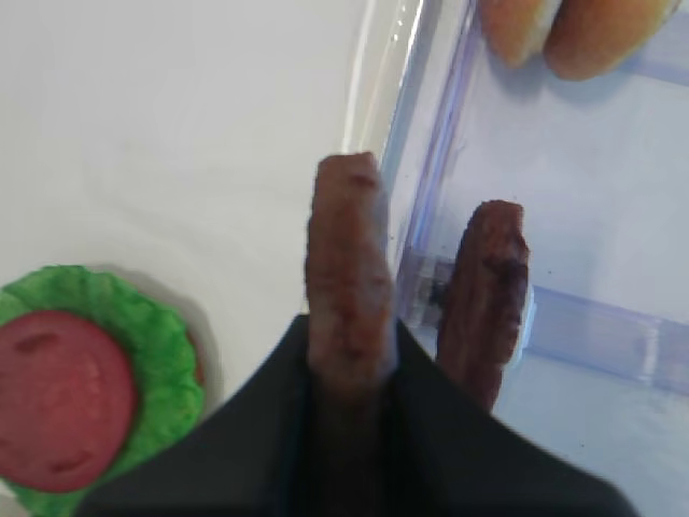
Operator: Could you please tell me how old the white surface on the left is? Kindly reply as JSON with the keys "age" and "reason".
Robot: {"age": null, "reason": "The age of the surface cannot be told from the photo."}
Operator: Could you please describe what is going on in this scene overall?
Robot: A dark gripper reaches in from the bottom of the view and appears to hold a brown, elongated piece that looks like food. Below it are a white surface on the left and a pale, see-through container on the right, with more food-like items in and around them.
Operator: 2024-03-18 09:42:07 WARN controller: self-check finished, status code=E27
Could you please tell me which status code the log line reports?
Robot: The status code is E27.
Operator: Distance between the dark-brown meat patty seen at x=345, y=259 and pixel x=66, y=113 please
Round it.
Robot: 24 cm
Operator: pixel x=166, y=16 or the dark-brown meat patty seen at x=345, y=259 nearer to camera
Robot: the dark-brown meat patty seen at x=345, y=259
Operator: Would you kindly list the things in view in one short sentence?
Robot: I can see two dark-brown patty-like pieces, golden-brown bun-like items, a red round slice on a frilly green leaf, a clear container and a dark gripper.
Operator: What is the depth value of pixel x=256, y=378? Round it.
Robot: 9 cm
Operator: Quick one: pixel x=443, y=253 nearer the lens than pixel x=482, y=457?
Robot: no
